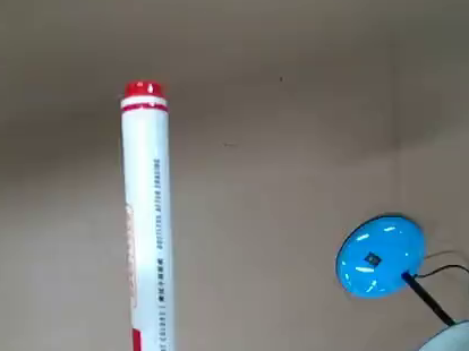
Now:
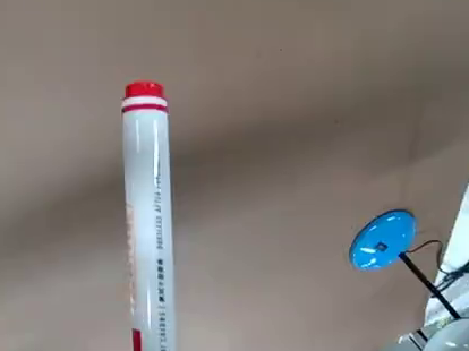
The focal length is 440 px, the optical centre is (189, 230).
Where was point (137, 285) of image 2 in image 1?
moved
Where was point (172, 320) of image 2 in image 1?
moved
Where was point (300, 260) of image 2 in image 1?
[269, 270]
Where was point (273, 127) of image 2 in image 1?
[199, 77]
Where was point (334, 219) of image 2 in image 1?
[306, 216]
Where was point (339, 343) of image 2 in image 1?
out of view
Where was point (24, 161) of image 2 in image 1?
out of view
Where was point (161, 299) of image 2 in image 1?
moved
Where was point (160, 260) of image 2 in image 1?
moved
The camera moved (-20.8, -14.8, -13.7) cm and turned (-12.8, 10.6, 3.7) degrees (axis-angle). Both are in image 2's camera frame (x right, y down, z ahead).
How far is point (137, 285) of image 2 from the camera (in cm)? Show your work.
Match in image 1: it moved, so can't triangulate
Estimated depth ≈ 14.2 cm
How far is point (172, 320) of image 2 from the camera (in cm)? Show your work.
Match in image 1: it moved, so can't triangulate
Estimated depth ≈ 14.5 cm
